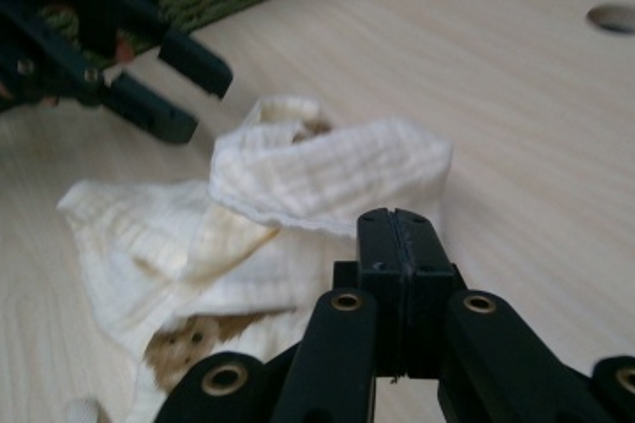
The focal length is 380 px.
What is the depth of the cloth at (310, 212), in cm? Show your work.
Physical size ≈ 19.7 cm
Edges: (93, 311), (450, 150)
Size in pixels = sqrt((450 - 93)^2 + (311 - 150)^2) = 392 px
Depth = focal length * physical size / size in pixels = 380 * 19.7 / 392 = 19.1 cm
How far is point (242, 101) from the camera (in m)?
0.288
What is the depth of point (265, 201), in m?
0.164
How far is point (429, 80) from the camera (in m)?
0.282
